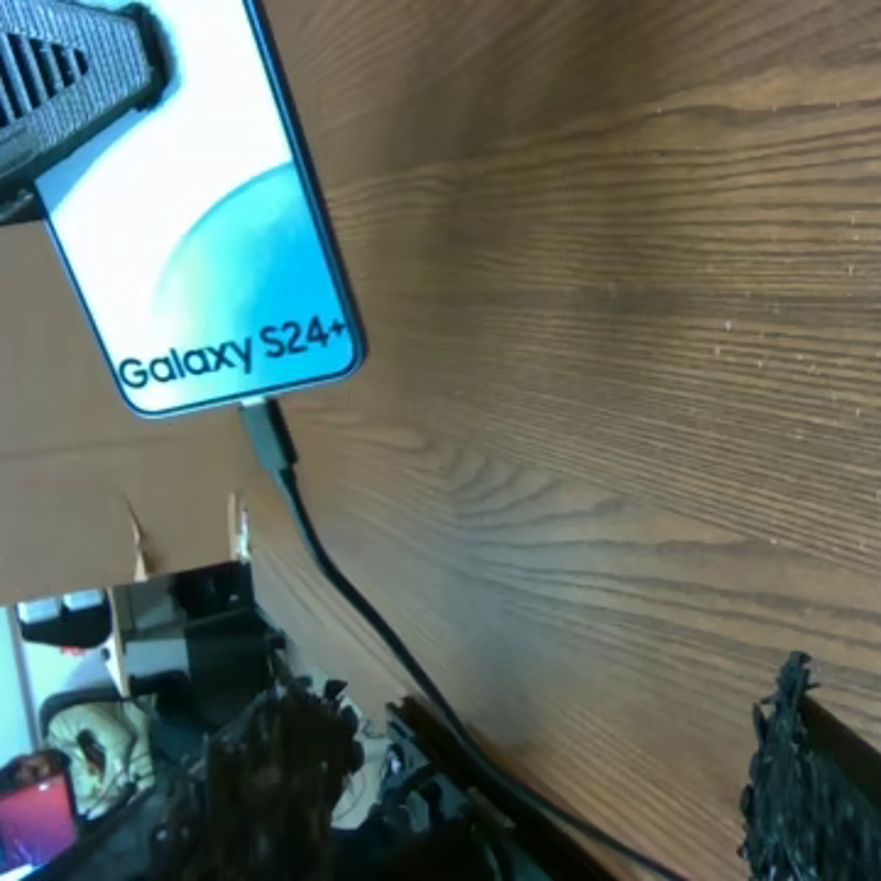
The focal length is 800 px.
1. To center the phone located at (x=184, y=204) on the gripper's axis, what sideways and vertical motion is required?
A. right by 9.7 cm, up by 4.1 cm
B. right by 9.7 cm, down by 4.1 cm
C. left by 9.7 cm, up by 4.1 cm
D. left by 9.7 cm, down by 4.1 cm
C.
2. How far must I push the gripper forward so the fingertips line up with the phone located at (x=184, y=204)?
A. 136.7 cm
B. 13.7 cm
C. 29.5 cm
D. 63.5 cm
B.
